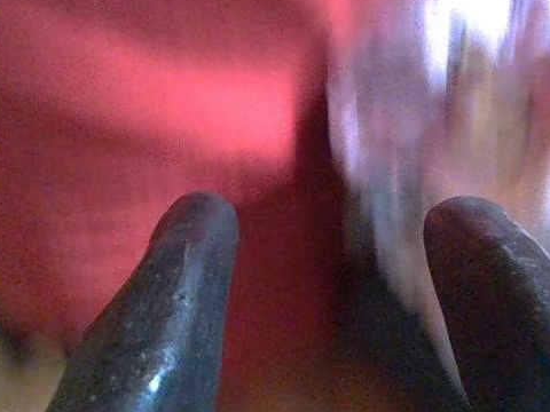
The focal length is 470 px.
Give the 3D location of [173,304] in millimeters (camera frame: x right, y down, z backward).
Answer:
(-14, 13, -63)

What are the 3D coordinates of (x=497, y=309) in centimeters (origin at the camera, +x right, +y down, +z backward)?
(3.5, 1.6, -7.0)

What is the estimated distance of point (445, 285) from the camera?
0.309 ft

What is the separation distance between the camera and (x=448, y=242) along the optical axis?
90mm

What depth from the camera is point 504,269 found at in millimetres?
70

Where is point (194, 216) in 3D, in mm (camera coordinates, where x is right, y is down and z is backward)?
(-15, 2, -86)

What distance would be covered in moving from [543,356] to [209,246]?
0.169ft

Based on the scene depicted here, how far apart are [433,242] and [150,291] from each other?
0.204 feet

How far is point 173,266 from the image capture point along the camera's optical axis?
70 mm

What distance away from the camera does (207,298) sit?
0.230 ft

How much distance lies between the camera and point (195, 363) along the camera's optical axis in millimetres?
65

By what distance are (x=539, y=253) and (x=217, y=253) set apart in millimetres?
53

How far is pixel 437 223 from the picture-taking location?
0.096m

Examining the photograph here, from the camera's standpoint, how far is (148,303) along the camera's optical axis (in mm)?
63

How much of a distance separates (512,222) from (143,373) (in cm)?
6.7

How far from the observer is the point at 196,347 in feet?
0.214
